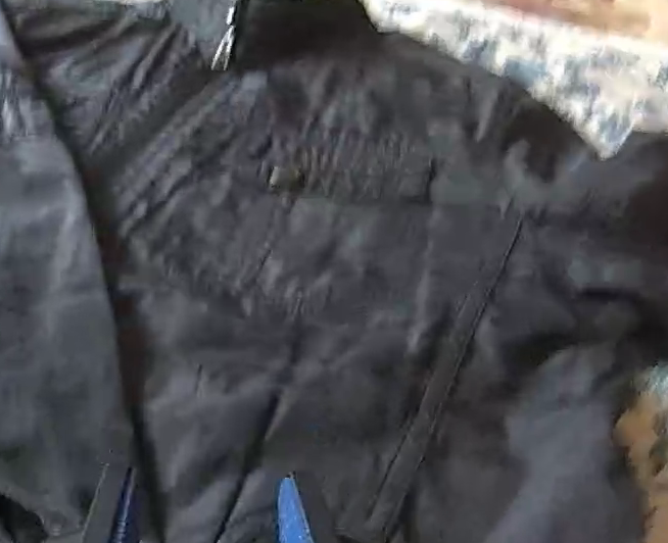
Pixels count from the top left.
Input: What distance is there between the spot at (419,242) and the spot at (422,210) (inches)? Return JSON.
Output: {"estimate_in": 1.0}
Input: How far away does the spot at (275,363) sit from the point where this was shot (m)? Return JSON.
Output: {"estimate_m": 0.223}
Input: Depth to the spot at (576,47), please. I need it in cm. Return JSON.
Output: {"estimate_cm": 56.5}
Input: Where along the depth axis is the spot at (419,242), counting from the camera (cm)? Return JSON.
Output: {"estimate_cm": 28.5}
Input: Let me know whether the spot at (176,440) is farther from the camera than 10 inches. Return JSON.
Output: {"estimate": false}
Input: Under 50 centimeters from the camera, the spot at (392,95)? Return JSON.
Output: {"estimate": true}
